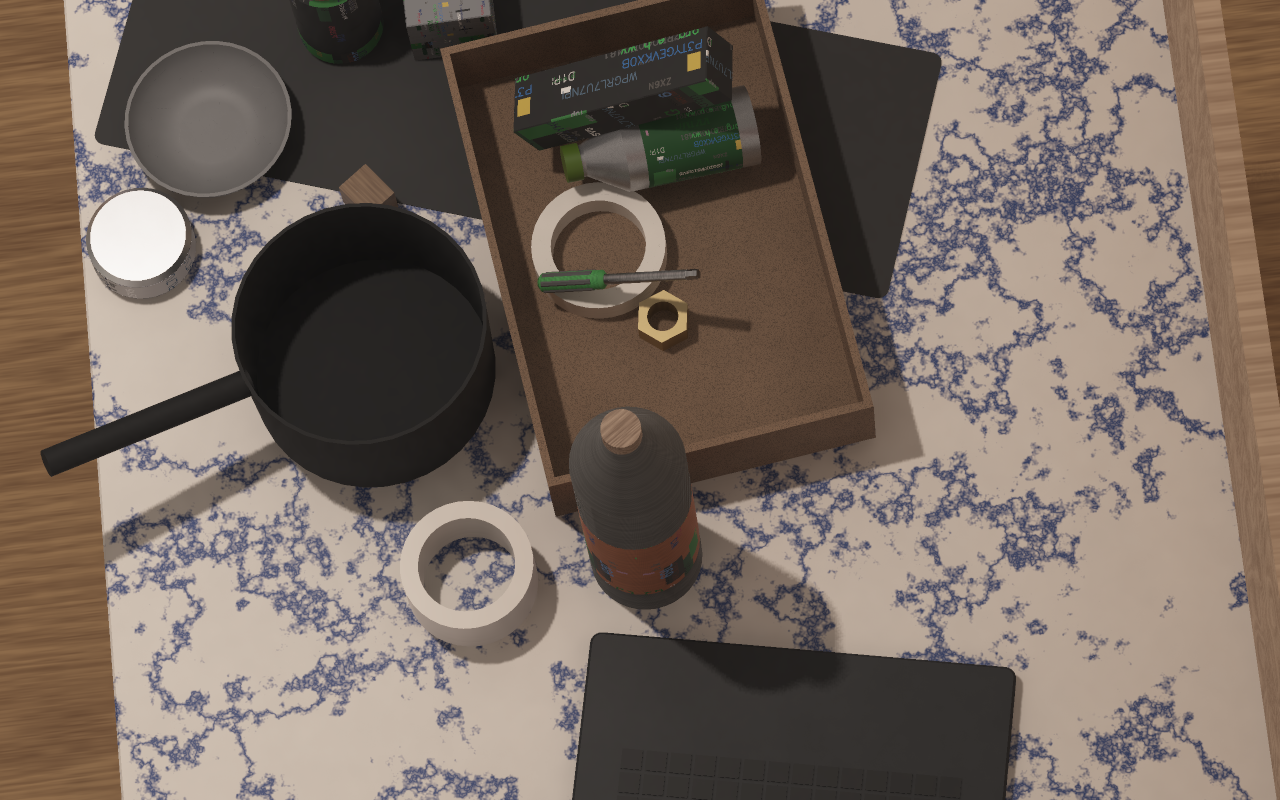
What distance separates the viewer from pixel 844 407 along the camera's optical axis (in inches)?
173.52

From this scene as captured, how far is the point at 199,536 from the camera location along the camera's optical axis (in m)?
4.486

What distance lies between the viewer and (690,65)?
4.420 meters

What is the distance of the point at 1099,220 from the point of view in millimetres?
4526

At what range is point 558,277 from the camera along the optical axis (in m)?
4.486

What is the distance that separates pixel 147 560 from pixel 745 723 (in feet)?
1.621

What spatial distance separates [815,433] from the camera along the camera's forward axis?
4433 mm

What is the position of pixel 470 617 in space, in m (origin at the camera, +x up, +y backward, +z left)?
(-0.169, -4.400, 0.131)

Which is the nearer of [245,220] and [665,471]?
[665,471]

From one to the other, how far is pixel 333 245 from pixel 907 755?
61.4 cm

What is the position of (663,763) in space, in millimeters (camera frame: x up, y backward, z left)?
(-281, -4388, -18)

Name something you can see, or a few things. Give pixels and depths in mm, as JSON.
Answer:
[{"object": "screwdriver", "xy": [605, 279], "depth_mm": 4469}]

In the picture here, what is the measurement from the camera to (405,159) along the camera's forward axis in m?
4.579

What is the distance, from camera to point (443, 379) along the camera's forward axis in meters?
4.512

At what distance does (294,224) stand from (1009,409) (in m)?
0.581

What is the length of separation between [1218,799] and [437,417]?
66.9cm

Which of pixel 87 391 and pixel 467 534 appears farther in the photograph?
pixel 87 391

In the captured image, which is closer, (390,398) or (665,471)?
(665,471)
